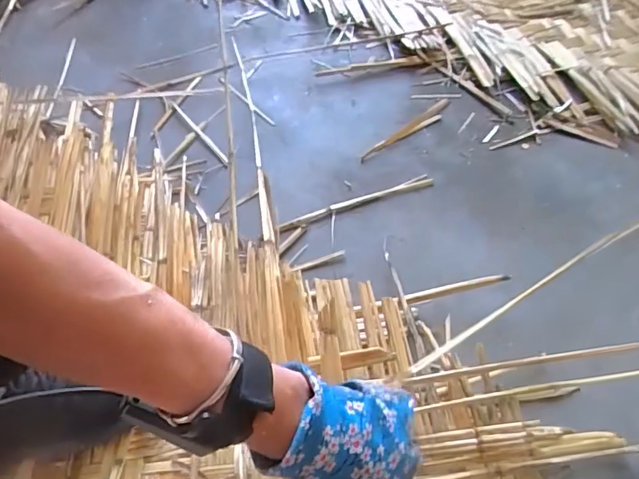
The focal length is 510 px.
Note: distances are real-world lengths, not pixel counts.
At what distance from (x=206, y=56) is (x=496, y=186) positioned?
19.20 inches

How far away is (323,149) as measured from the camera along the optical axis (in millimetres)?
675

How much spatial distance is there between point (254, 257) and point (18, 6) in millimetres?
738

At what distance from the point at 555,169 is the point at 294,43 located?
1.460 feet

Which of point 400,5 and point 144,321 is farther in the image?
point 400,5

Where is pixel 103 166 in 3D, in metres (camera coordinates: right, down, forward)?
(-0.261, -0.088, 0.612)

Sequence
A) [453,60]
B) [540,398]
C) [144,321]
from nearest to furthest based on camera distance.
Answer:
[144,321]
[540,398]
[453,60]

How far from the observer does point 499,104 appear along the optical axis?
0.709m

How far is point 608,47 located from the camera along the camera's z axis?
2.499 feet

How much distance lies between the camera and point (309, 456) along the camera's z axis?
0.307 meters

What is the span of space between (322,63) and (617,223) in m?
0.464

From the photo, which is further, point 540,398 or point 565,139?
point 565,139

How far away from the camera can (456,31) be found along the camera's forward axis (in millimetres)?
786

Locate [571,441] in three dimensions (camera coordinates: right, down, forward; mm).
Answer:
(218, 175, 437)

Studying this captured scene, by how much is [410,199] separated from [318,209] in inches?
4.50

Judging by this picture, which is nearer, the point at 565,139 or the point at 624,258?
the point at 624,258

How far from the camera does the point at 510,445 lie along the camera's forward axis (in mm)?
408

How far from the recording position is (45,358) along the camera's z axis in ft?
0.856

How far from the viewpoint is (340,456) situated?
320mm

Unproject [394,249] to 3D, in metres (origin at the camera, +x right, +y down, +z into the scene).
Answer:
(0.086, 0.011, 0.578)

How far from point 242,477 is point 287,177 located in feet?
1.168

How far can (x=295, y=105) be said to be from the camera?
0.724 metres

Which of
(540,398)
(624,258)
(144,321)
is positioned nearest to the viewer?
(144,321)
